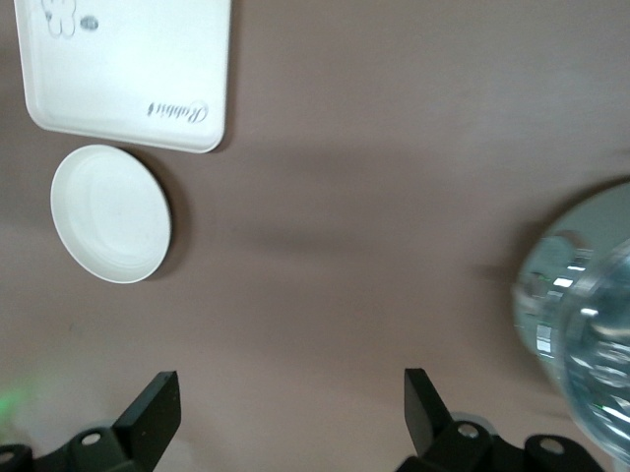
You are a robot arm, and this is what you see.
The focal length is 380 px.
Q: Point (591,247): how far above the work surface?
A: Its height is 87 millimetres.
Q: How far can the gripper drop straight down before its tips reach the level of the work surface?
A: The drop is 311 millimetres.
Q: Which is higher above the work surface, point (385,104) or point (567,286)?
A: It's point (567,286).
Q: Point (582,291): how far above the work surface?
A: Its height is 107 millimetres.
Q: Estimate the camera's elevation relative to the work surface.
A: It's 444 millimetres up.
